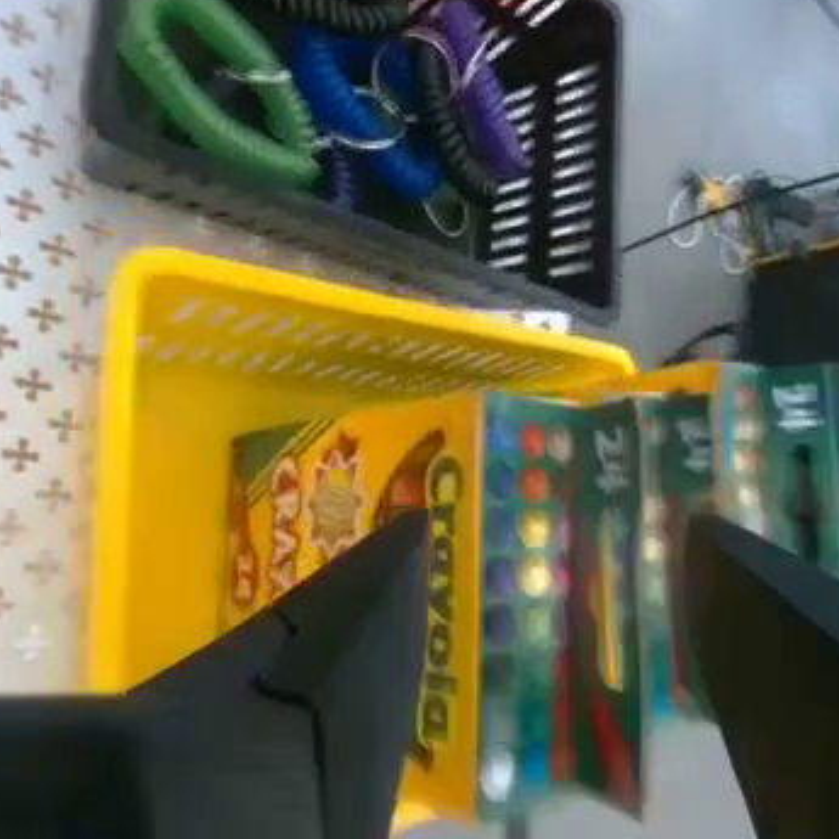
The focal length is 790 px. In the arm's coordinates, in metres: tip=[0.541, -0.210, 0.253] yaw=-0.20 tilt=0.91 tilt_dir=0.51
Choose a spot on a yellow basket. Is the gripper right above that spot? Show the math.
Yellow basket: pixel (249, 348)
Going straight down, the gripper lands at: (195, 543)
Offset right in the picture ≈ -0.002 m
Offset up in the picture ≈ 0.045 m
Picture right, in the arm's axes = (cos(yaw), sin(yaw)) = (cos(-0.20), sin(-0.20)) = (0.980, -0.199)
Picture up, in the arm's axes = (-sin(yaw), cos(yaw)) = (0.199, 0.980)
Move = offset right * picture right + offset up * picture up = -0.002 * (0.980, -0.199) + 0.045 * (0.199, 0.980) = (0.007, 0.044) m
Goal = tip + move = (0.541, -0.210) + (0.007, 0.044) = (0.548, -0.166) m
Distance to move = sqrt(0.007^2 + 0.044^2) = 0.045 m
Lined up (within 0.02 m)? 0.045 >= 0.02, so no
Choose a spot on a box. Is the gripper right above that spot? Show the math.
Box: pixel (453, 453)
Going straight down, the gripper lands at: (195, 543)
Offset right in the picture ≈ 0.007 m
Offset up in the picture ≈ 0.016 m
Picture right, in the arm's axes = (cos(yaw), sin(yaw)) = (cos(-0.20), sin(-0.20)) = (0.980, -0.199)
Picture up, in the arm's axes = (-sin(yaw), cos(yaw)) = (0.199, 0.980)
Move = offset right * picture right + offset up * picture up = 0.007 * (0.980, -0.199) + 0.016 * (0.199, 0.980) = (0.010, 0.014) m
Goal = tip + move = (0.541, -0.210) + (0.010, 0.014) = (0.551, -0.196) m
Distance to move = sqrt(0.010^2 + 0.014^2) = 0.017 m
Lined up (within 0.02 m)? 0.017 < 0.02, so yes
